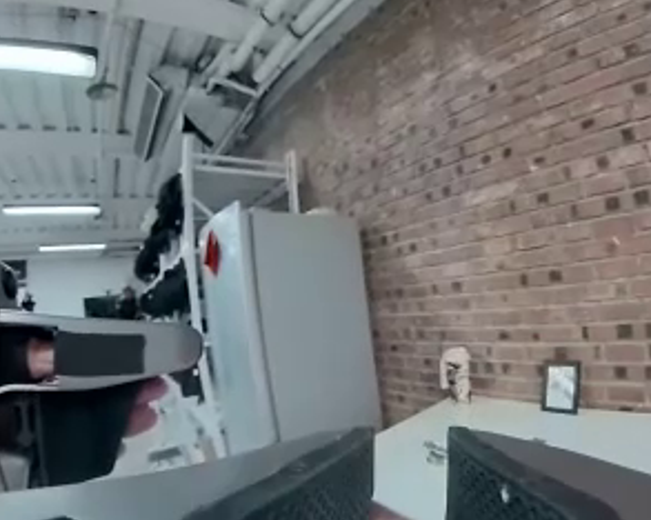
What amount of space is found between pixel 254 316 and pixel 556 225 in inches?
38.41

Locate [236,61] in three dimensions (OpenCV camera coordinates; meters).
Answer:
(-0.519, -1.073, 1.722)

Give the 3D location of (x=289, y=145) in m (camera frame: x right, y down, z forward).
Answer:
(-0.234, -0.708, 2.075)

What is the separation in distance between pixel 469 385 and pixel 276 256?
81.6 cm

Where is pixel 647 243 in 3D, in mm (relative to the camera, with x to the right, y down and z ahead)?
(776, -47, 588)

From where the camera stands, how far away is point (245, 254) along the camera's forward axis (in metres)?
1.127

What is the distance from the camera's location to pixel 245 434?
1232 millimetres

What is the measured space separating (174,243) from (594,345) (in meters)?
2.158

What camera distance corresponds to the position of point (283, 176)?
6.188 ft

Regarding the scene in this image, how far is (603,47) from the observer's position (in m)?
0.632

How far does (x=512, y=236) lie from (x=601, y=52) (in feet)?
1.987

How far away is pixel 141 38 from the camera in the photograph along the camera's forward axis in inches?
75.16

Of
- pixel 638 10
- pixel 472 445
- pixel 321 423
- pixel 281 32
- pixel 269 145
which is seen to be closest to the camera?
pixel 472 445

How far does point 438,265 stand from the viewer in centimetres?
115.9

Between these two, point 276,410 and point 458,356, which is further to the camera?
point 276,410

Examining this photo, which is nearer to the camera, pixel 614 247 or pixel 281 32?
pixel 614 247

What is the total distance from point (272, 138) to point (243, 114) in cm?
27.7

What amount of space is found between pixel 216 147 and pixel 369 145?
5.601 ft

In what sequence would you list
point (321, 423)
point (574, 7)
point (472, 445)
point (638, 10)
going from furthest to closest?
1. point (321, 423)
2. point (574, 7)
3. point (638, 10)
4. point (472, 445)

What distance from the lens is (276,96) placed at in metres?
2.231

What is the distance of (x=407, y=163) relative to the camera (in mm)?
1264

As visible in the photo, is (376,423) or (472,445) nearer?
(472,445)

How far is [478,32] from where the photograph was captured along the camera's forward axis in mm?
963
